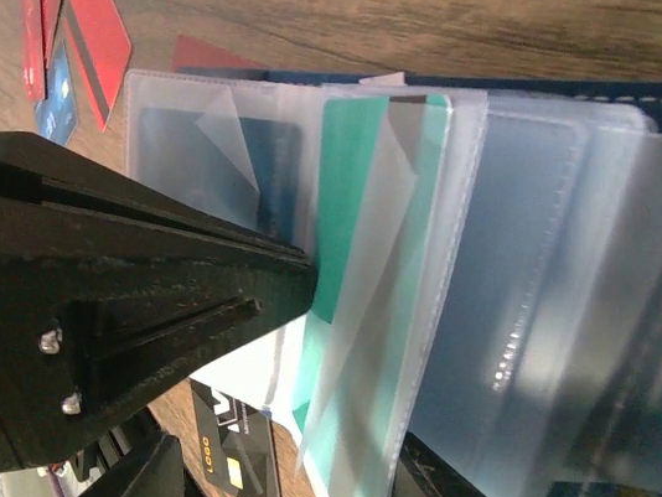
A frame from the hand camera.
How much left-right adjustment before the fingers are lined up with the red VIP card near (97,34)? Left: 9.3 cm
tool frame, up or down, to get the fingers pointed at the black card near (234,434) Down
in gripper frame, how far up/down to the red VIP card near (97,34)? Up: 8.4 cm
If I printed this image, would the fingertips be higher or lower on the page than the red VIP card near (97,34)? Lower
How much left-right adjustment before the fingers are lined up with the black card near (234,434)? Left: 1.7 cm
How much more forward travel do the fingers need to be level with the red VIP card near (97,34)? About 19.9 cm
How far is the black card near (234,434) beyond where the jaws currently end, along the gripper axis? About 6.9 cm
